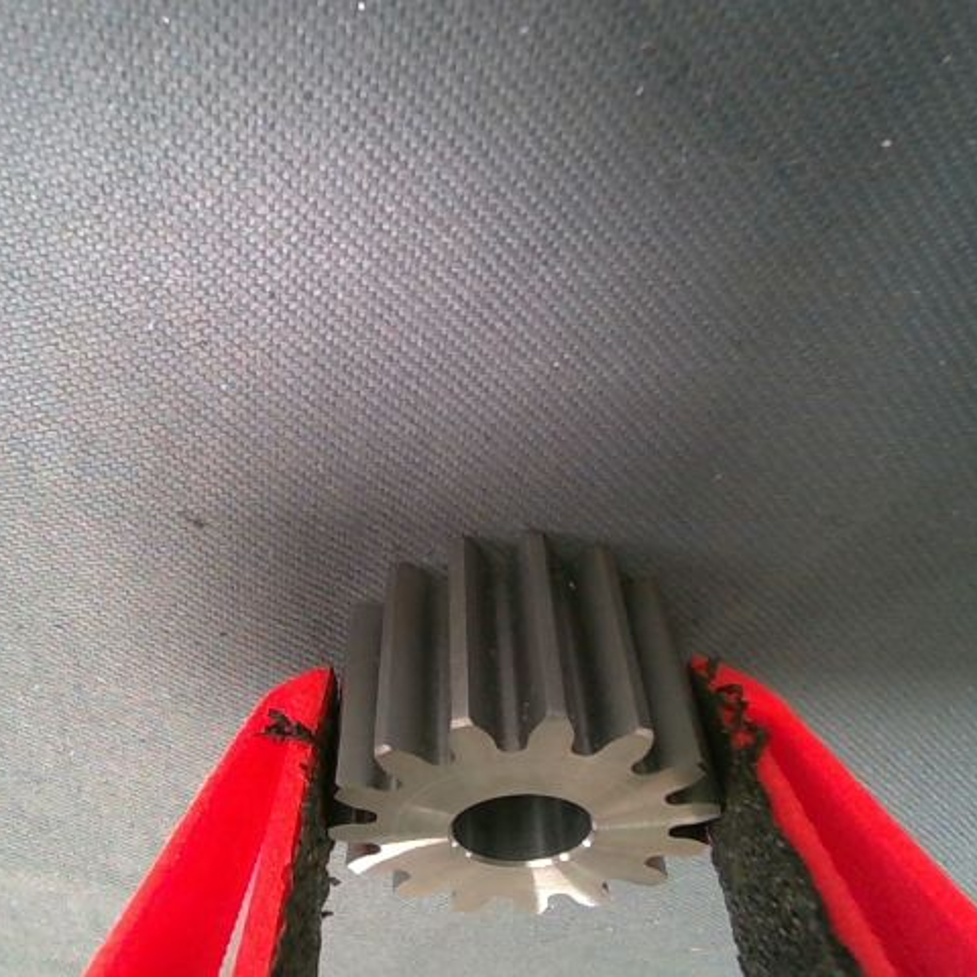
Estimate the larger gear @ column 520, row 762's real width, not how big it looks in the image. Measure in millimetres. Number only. 35
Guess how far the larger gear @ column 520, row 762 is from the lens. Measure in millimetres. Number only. 74
